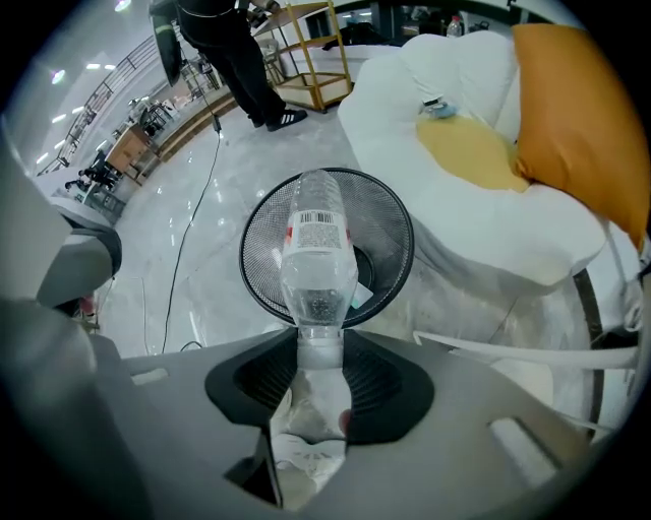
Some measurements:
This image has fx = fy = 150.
Q: The bottle at pixel (316, 253) — depth? Tell me briefly.
A: Close to 10.4 cm.
Q: Compute the depth of pixel (206, 321) in camera coordinates. Tell me briefly.
A: Somewhere near 47.1 cm.
